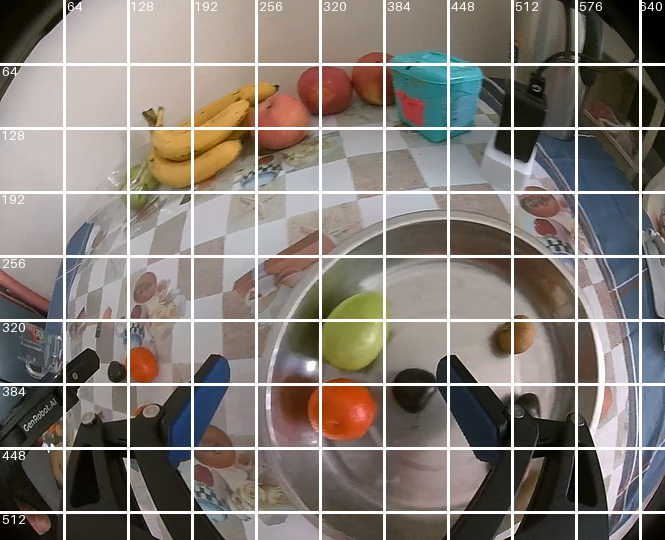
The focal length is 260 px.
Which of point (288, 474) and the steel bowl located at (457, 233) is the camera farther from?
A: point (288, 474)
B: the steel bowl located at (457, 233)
B: the steel bowl located at (457, 233)
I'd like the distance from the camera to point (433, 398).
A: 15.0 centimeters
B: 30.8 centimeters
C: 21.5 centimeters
A: 15.0 centimeters
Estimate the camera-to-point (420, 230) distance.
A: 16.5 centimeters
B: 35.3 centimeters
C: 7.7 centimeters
A: 16.5 centimeters
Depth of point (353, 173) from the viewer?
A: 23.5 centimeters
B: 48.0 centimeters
A: 23.5 centimeters
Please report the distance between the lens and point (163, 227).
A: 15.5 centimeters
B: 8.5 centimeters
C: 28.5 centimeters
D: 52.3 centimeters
C: 28.5 centimeters
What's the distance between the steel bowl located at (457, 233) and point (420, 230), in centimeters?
2.8 centimeters.
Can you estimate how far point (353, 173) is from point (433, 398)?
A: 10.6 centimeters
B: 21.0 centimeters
B: 21.0 centimeters
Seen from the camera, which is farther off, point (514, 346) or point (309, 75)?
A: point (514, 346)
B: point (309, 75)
B: point (309, 75)
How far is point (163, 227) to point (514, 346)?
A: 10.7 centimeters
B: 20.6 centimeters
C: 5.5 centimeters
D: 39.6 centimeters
D: 39.6 centimeters
